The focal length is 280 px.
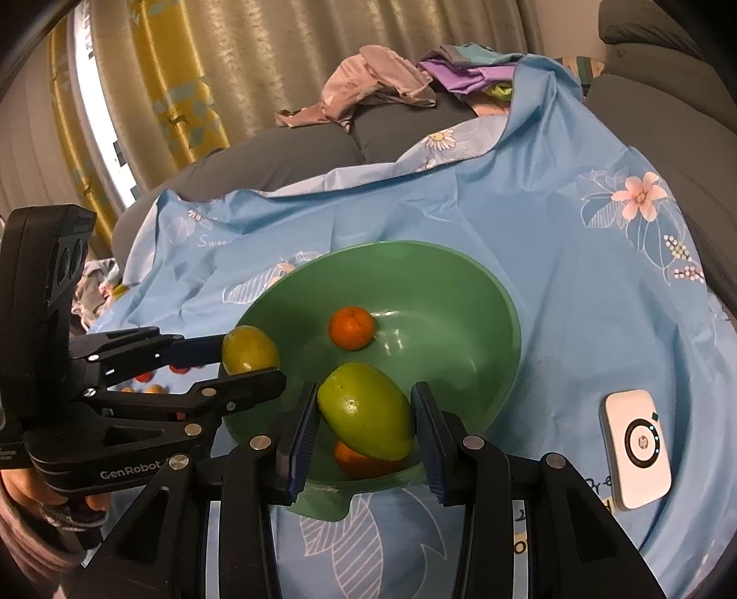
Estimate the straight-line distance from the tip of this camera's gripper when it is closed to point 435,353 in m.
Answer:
0.122

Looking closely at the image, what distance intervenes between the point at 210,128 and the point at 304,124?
0.584 m

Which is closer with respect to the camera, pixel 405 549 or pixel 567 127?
pixel 405 549

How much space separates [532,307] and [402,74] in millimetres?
509

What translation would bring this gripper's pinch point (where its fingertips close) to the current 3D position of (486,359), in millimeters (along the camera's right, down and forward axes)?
(87, -5, 67)

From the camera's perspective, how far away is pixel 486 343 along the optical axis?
0.197m

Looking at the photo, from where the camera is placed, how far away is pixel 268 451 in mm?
73

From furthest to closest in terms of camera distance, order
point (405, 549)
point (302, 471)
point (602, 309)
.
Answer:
1. point (602, 309)
2. point (405, 549)
3. point (302, 471)

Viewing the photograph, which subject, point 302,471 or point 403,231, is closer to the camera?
point 302,471

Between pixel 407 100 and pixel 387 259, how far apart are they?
17.55 inches

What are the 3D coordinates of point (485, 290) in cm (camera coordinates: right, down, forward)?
(8.4, -1.9, 19.0)

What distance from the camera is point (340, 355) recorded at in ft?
0.853

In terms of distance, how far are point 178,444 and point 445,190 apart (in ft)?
1.560

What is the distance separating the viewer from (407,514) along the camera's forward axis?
151 mm

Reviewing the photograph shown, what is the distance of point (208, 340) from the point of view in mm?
162

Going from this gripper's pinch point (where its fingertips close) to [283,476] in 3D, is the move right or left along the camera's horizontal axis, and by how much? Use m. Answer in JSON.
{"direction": "left", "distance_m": 0.024}

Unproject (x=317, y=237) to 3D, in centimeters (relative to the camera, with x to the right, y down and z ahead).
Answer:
(-8.1, -12.8, 44.4)

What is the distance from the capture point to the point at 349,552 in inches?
5.43

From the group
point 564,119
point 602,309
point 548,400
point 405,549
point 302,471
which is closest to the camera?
point 302,471

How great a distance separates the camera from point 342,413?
9.8 cm

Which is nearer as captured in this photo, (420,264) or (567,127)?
(420,264)

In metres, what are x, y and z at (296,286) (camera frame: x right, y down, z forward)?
(-0.064, -0.027, 0.254)

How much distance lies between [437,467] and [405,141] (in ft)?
1.957

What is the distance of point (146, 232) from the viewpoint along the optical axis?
21.21 inches

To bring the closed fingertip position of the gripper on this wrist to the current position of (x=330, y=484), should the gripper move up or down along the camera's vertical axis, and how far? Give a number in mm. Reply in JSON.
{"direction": "down", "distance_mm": 37}

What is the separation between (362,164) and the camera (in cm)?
55.3

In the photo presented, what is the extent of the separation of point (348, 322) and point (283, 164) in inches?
18.52
